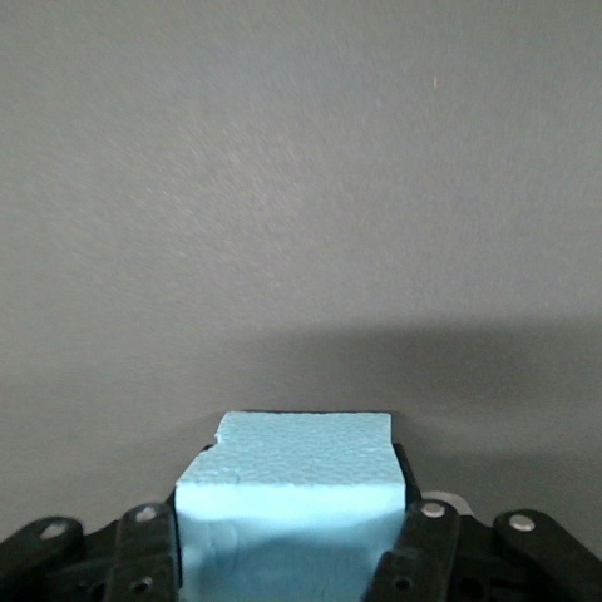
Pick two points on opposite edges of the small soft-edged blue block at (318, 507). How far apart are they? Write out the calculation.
Actual size ≈ 5.6 cm
Edge pixels: (176, 507), (404, 507)
Apparent size = 404 − 176 = 228 px
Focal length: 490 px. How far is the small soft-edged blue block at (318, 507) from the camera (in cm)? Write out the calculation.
Depth = focal length × actual size / apparent size = 490 × 5.6 / 228 = 12.0 cm
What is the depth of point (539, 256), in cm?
17.1
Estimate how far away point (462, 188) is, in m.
0.171
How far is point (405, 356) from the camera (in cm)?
17.5
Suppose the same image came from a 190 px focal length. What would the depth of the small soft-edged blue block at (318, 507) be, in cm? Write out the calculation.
Depth = focal length × actual size / apparent size = 190 × 5.6 / 228 = 4.7 cm
